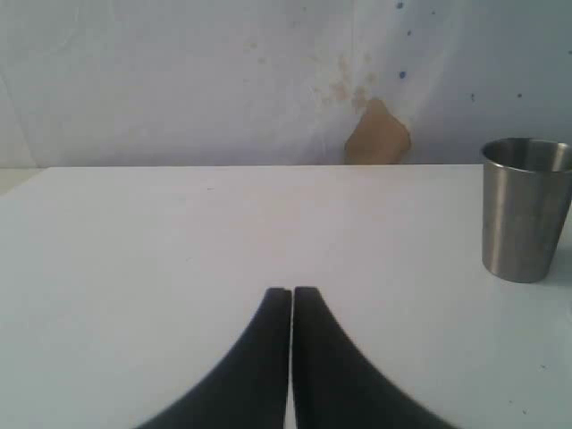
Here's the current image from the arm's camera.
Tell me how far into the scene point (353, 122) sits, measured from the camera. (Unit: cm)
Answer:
72.7 centimetres
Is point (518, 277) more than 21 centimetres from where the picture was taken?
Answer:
Yes
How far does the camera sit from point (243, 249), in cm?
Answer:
50.3 centimetres
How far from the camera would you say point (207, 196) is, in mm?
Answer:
640 millimetres
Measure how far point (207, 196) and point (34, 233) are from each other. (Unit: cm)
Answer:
22.4 centimetres
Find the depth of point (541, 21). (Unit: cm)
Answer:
63.5 centimetres
